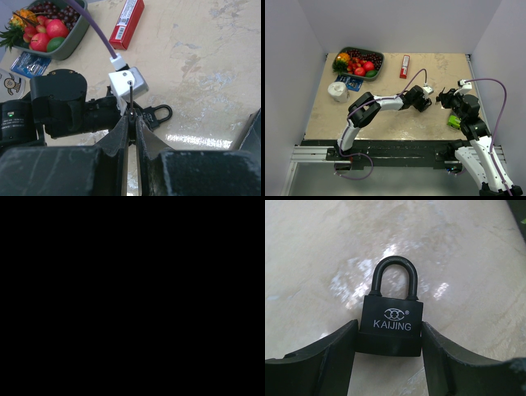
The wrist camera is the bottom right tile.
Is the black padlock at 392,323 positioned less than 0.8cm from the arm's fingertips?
no
